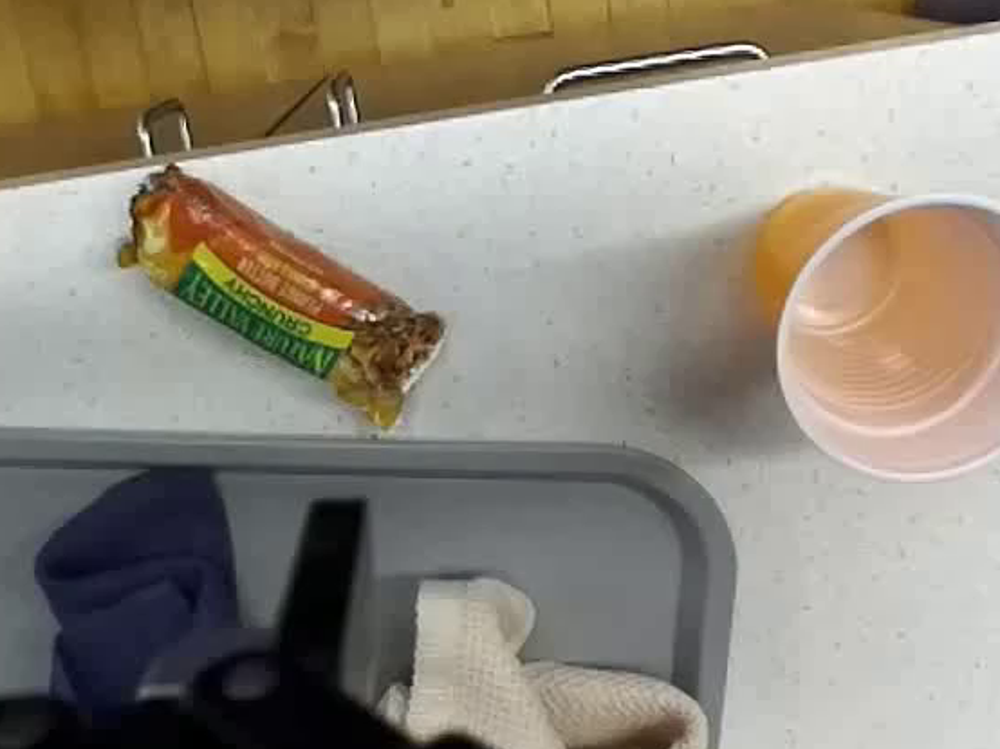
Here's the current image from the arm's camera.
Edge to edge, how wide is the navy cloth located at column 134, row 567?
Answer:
Roughly 7.2 cm
